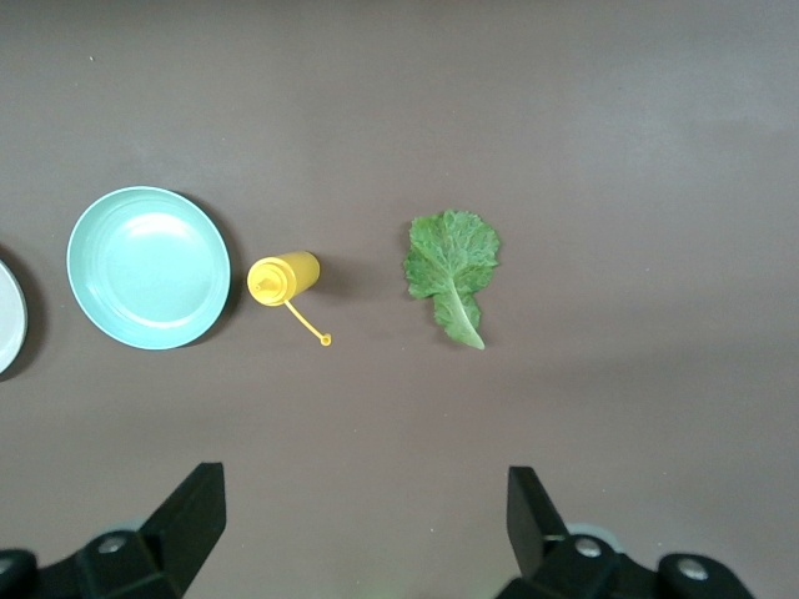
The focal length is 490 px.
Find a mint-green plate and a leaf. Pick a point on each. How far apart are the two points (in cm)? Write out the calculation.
Mint-green plate: pixel (147, 262), depth: about 60.0 cm
Leaf: pixel (451, 261), depth: about 58.4 cm
Offset in the image plane: about 37.7 cm
Depth offset = 60.0 - 58.4 = 1.6 cm
Distance = sqrt(offset in the image plane^2 + depth offset^2) = sqrt(37.7^2 + 1.6^2) = 37.7 cm
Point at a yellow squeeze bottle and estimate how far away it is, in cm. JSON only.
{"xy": [279, 277], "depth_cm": 45.7}
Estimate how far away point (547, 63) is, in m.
0.562
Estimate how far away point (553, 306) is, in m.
0.612
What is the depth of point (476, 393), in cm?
63.3
